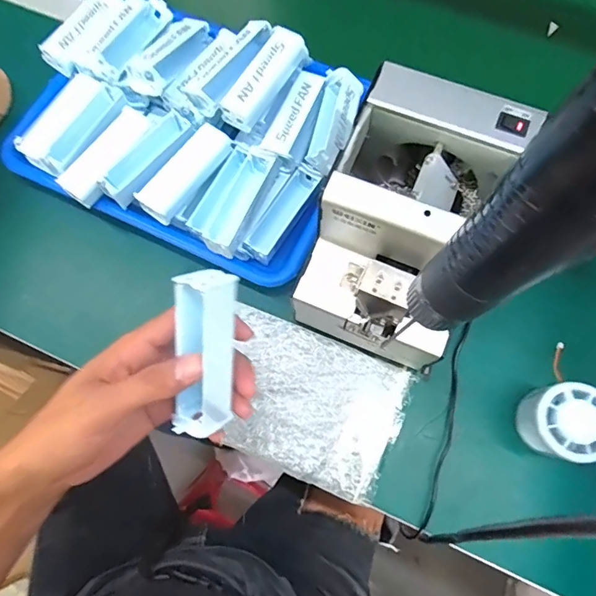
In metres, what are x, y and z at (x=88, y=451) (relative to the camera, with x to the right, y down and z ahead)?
(-0.126, 0.093, 0.267)

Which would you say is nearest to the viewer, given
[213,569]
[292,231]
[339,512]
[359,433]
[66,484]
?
[66,484]

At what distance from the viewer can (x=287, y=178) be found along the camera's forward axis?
17.00 inches

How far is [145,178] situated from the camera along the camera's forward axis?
1.343ft

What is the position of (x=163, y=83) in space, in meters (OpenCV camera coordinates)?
(-0.130, -0.207, 0.428)

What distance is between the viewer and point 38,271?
0.523 meters

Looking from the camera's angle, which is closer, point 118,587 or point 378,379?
point 378,379

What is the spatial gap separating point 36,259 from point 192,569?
1.285 ft

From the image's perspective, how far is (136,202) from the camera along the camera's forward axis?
430 millimetres

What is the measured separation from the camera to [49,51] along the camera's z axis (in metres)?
0.457

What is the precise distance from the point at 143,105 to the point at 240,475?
71.3 cm

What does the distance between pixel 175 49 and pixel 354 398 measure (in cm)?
37.7

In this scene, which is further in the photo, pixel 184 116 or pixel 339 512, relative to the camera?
pixel 339 512

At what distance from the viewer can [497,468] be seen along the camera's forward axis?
0.398 m

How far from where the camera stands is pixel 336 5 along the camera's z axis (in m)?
1.429

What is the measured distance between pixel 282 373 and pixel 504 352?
0.659 feet

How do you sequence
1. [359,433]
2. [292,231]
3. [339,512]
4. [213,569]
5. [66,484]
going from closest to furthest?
[66,484] → [359,433] → [292,231] → [213,569] → [339,512]

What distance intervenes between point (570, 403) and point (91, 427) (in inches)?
13.28

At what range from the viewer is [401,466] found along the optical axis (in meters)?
0.383

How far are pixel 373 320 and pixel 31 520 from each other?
0.901ft

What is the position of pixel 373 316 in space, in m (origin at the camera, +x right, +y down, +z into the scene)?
(0.058, 0.015, 0.342)

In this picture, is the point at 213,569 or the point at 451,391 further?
the point at 213,569

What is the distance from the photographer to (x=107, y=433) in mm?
265
